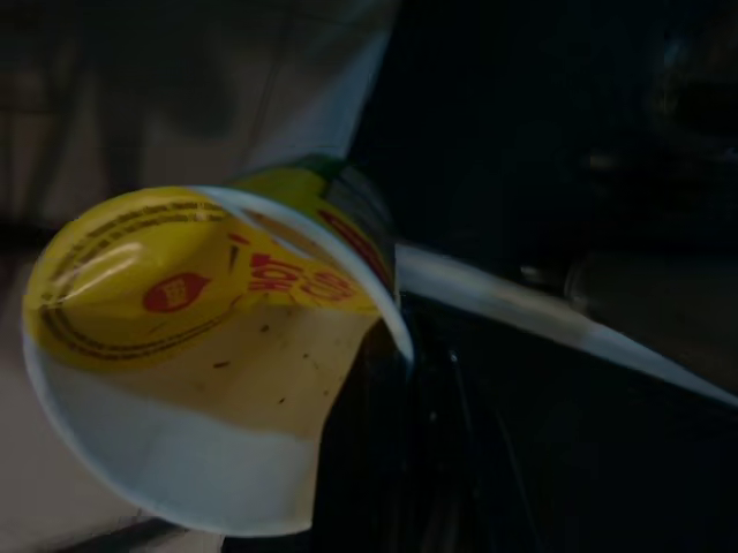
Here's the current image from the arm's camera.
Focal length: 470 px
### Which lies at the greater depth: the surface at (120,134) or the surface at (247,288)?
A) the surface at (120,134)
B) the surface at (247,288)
A

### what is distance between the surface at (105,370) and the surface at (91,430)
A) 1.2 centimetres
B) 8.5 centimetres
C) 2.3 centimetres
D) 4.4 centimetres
A

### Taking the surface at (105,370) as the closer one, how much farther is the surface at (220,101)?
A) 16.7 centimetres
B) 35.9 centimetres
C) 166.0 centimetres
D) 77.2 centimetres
D

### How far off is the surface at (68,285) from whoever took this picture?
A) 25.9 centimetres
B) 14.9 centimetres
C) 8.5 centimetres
C

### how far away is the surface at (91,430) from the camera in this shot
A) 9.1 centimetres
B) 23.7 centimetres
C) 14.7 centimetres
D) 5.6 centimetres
A

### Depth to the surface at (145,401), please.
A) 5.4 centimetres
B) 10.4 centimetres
B

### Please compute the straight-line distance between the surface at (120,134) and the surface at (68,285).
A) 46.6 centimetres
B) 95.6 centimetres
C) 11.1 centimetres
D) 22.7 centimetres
B

